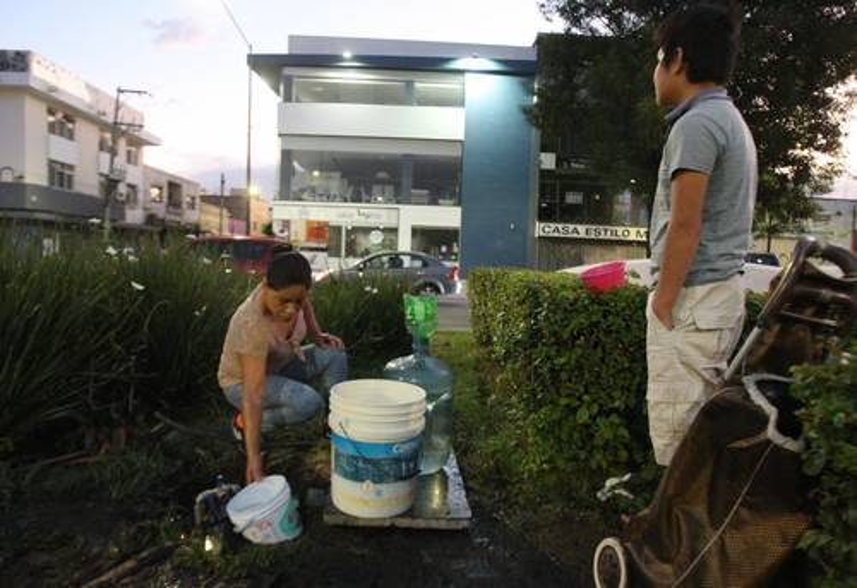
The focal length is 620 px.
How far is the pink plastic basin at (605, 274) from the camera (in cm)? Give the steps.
Opposite edges: (580, 279), (626, 272)
Real span: about 24.0 cm
Span in pixels = sqrt((626 - 580)^2 + (279 - 272)^2) = 47 px
Depth = focal length * real span / span in pixels = 620 * 24.0 / 47 = 316.6 cm
